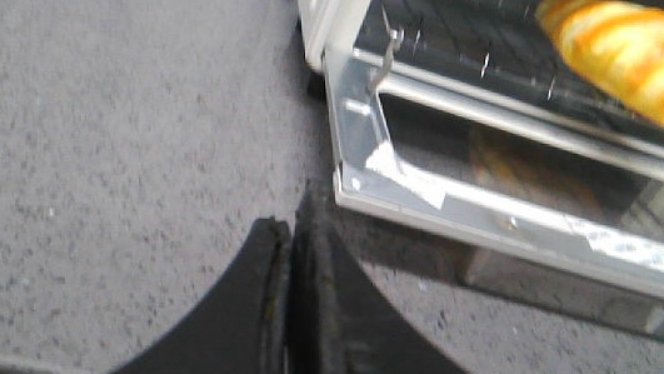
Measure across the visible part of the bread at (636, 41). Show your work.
Real span ≈ 6.1 cm
Opposite edges: (604, 91), (657, 9)
Apparent span = √((657 − 604)² + (91 − 9)²) = 98 px
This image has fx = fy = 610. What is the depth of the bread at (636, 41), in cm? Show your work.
Depth = focal length × real span ÷ apparent span = 610 × 6.1 ÷ 98 = 38.0 cm
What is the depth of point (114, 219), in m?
0.244
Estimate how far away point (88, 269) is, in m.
0.216
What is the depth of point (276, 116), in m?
0.377
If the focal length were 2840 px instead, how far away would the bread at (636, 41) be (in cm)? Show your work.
Depth = focal length × real span ÷ apparent span = 2840 × 6.1 ÷ 98 = 176.8 cm
